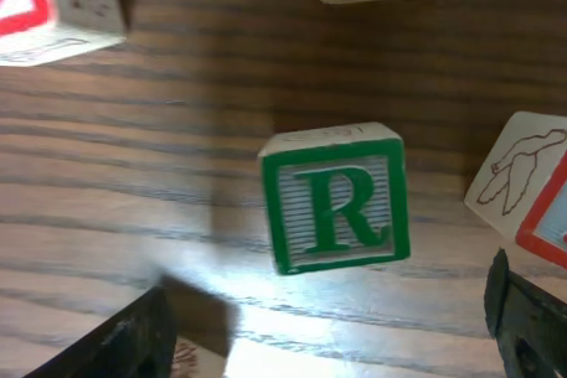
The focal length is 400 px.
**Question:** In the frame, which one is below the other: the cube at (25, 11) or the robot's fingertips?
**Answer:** The robot's fingertips appear below the cube at (25, 11) in the frame.

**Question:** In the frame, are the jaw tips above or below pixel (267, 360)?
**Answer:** In the frame, the jaw tips are above pixel (267, 360).

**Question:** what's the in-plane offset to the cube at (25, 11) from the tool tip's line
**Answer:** Shift 0.056 metres to the left and 0.067 metres up.

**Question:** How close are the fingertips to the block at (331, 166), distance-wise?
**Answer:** It measures 0.037 metres.

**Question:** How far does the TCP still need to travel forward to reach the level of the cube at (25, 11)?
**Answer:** Close to 0.010 metres.

